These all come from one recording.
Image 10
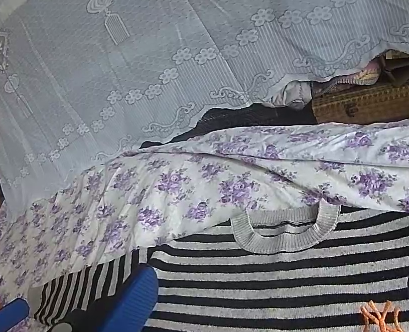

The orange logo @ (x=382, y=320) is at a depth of 9in.
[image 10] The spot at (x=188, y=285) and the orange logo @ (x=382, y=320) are 10in apart.
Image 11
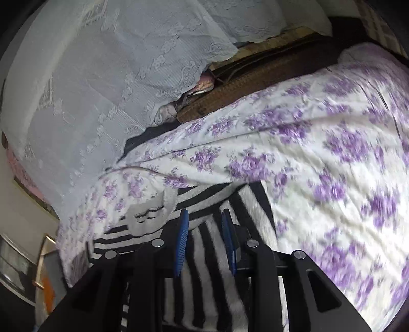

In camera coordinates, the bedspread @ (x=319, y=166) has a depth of 6in.
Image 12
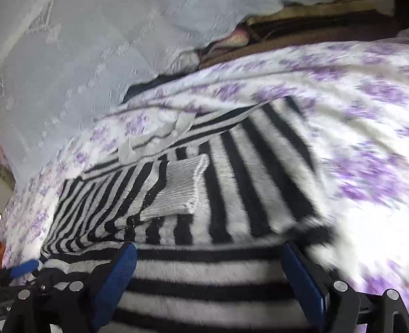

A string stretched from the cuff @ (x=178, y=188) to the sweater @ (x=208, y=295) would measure 4in.
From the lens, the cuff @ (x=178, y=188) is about 7in away.
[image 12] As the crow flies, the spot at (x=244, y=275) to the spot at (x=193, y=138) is 8in.
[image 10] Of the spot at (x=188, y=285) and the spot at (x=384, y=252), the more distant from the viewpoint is the spot at (x=188, y=285).
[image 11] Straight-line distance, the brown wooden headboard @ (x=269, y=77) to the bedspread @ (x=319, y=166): 16in.
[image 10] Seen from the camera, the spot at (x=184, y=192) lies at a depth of 23in.
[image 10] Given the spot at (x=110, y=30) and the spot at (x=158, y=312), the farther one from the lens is the spot at (x=110, y=30).
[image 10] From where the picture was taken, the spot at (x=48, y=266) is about 24in away.
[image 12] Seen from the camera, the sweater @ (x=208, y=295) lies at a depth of 4in.
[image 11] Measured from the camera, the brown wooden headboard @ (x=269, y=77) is 16in away.
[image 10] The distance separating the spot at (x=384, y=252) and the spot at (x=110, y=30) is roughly 30in.
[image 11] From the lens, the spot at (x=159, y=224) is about 10in away.
